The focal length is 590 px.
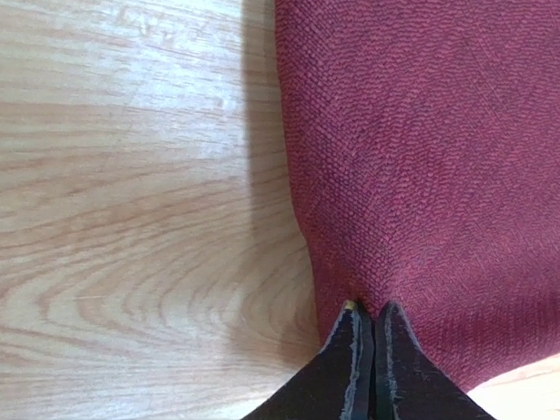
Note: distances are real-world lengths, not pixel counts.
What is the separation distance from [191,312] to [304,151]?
0.05 meters

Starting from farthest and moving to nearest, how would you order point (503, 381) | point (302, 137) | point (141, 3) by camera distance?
point (503, 381) → point (302, 137) → point (141, 3)

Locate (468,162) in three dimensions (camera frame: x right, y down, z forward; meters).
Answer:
(0.056, -0.014, 0.170)

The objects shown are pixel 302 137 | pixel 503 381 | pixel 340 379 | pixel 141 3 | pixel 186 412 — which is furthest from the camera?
pixel 503 381

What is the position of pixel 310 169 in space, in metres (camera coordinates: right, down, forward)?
(0.008, -0.010, 0.143)

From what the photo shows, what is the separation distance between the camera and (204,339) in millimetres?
155

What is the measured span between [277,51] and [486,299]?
114 mm

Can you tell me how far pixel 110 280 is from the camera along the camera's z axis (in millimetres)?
136

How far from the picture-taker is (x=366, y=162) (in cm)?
15.0

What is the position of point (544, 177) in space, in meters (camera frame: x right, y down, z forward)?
(0.088, -0.011, 0.187)

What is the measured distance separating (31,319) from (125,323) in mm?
20

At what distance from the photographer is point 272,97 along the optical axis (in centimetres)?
13.8

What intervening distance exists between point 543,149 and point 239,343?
11.3 centimetres

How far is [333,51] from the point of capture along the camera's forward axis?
138mm

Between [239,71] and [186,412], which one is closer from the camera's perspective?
[239,71]

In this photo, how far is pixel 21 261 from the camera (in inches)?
4.95

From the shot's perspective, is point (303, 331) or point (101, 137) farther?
point (303, 331)

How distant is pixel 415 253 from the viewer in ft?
0.55

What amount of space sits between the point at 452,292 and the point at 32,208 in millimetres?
123

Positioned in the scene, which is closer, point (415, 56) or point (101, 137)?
point (101, 137)

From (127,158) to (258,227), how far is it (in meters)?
0.04

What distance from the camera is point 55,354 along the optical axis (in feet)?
0.45

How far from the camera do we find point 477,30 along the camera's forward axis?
0.511 feet
